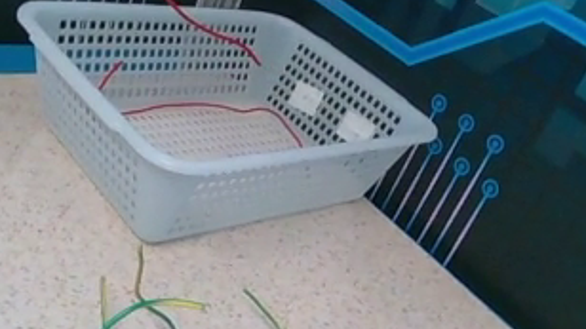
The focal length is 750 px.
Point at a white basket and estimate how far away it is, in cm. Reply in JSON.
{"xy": [183, 172], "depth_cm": 51.0}
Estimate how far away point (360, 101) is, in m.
0.795
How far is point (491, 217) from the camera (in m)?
0.709
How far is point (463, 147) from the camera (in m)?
0.728
